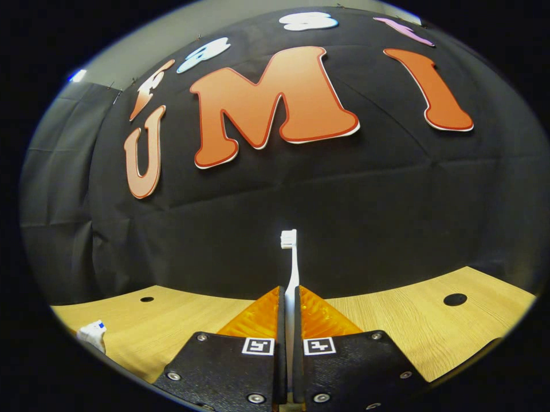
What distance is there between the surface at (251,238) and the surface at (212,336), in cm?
32.4
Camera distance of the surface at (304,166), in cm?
32.6
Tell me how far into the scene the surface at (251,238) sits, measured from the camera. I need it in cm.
38.8
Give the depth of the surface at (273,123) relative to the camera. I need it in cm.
32.5
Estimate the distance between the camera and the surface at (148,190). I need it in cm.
46.3
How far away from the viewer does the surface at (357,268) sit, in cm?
32.9
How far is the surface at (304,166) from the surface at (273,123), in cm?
11.5
